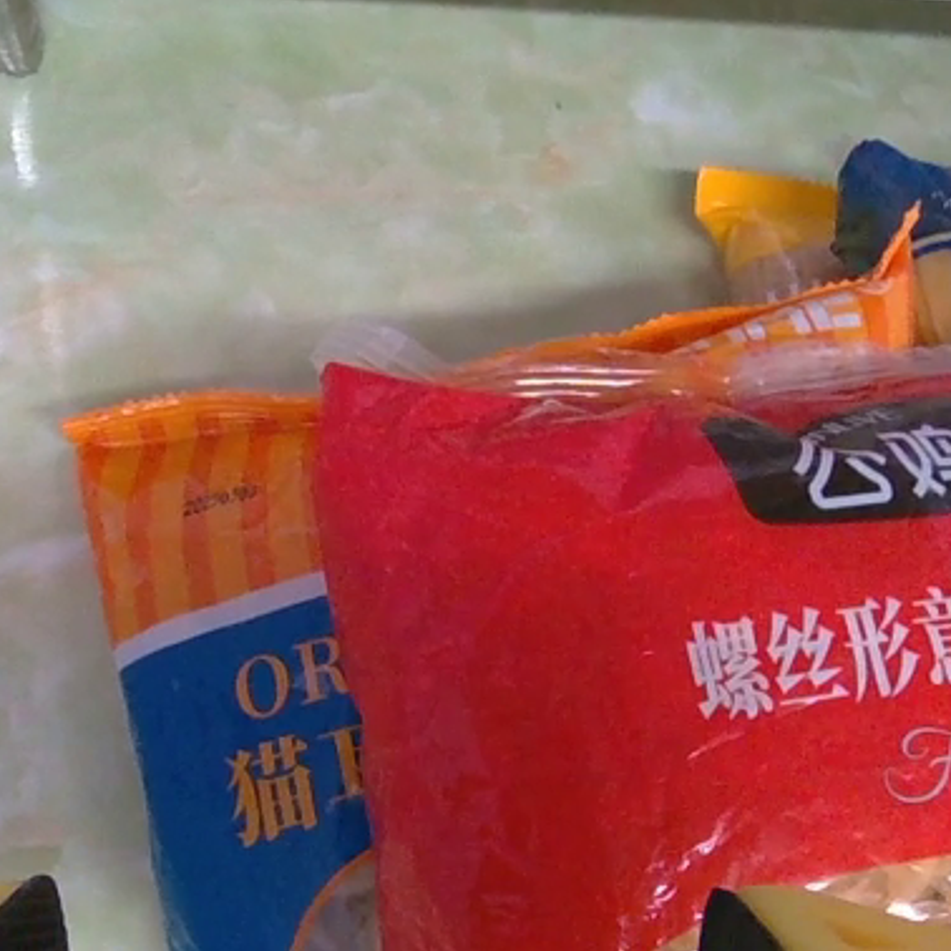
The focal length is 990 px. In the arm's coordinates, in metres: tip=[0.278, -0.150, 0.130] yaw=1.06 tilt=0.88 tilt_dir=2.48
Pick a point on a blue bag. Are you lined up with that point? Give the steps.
Blue bag: at (240, 919)
Where the gripper would land if it went straight down: (311, 892)
Offset right in the picture: about -0.010 m
Offset up in the picture: about -0.005 m
Picture right, in the arm's axes = (cos(yaw), sin(yaw)) = (cos(1.06), sin(1.06)) = (0.489, 0.872)
Picture up, in the arm's axes = (-sin(yaw), cos(yaw)) = (-0.872, 0.489)
Move = offset right * picture right + offset up * picture up = -0.010 * (0.489, 0.872) + (-0.005) * (-0.872, 0.489) = (-0.001, -0.011) m
Goal = tip + move = (0.278, -0.150) + (-0.001, -0.011) = (0.277, -0.161) m
Distance to move = sqrt((-0.001)^2 + (-0.011)^2) = 0.011 m
Lined up (within 0.02 m)? 0.011 < 0.02, so yes
